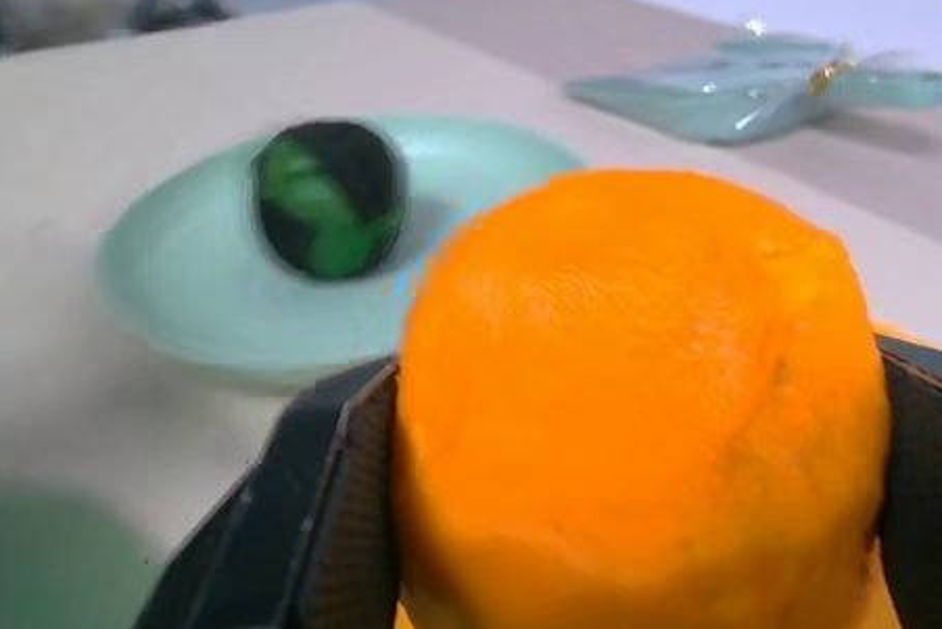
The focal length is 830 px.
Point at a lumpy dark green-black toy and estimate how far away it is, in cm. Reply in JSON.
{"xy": [328, 178], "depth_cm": 30.4}
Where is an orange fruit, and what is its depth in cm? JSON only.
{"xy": [644, 402], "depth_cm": 7.5}
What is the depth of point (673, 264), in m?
0.081
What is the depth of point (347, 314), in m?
0.301
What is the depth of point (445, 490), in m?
0.077
